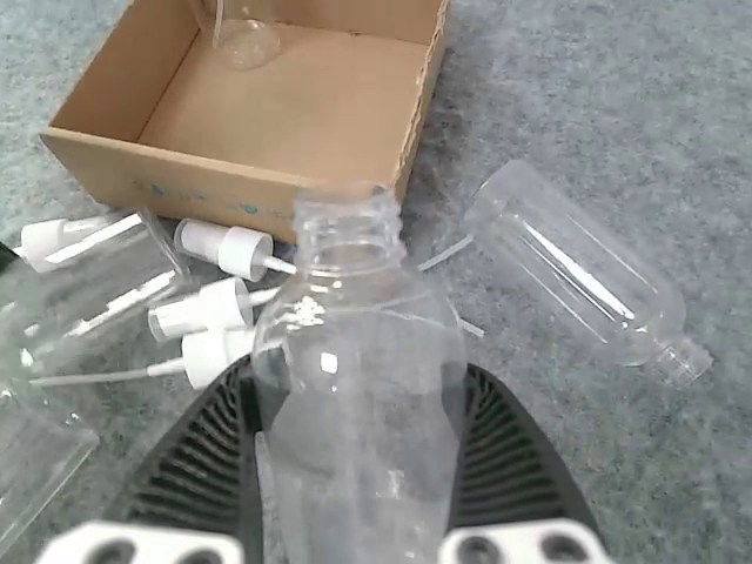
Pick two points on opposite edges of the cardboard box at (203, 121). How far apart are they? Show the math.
True size ≈ 17.1 cm
Edges: (51, 121), (423, 121)
Apparent size = 423 - 51 = 372 px
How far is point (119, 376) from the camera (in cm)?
23.8
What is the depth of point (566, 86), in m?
0.32
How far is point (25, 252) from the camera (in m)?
0.27
